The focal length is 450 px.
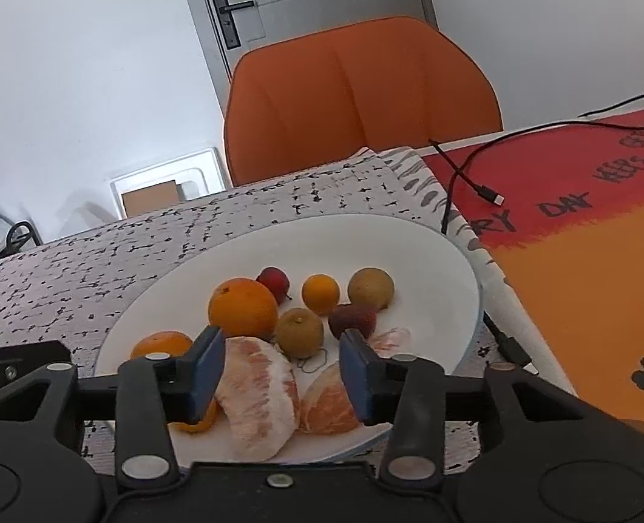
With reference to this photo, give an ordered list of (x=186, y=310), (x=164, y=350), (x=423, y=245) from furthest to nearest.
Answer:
1. (x=186, y=310)
2. (x=423, y=245)
3. (x=164, y=350)

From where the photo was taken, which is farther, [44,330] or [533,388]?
[44,330]

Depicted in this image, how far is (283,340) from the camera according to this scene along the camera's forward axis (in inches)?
9.20

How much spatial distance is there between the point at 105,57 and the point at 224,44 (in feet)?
1.557

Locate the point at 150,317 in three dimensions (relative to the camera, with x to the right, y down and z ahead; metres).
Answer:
(-0.106, 0.036, 0.267)

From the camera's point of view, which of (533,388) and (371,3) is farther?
(371,3)

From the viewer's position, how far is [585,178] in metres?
0.363

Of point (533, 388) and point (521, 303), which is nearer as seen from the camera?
point (533, 388)

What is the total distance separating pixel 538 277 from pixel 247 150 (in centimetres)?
52.5

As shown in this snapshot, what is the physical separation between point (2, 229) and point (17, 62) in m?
0.733

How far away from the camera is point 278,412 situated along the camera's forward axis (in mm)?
186

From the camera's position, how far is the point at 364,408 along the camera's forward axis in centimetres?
9.4

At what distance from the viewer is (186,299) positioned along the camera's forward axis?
287 mm

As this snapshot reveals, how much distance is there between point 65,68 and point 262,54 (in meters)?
1.236

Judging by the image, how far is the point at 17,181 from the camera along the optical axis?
1656 mm

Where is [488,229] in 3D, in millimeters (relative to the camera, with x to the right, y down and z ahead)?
(129, -23, 333)

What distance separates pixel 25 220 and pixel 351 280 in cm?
202.0

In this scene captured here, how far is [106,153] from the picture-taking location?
165.0cm

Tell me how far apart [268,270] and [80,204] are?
1775mm

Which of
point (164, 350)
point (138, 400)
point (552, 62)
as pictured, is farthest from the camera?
point (552, 62)

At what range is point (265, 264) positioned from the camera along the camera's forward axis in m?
0.308

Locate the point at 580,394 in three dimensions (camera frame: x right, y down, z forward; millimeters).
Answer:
(123, 64, 184)

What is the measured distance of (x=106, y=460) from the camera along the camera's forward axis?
0.668 feet
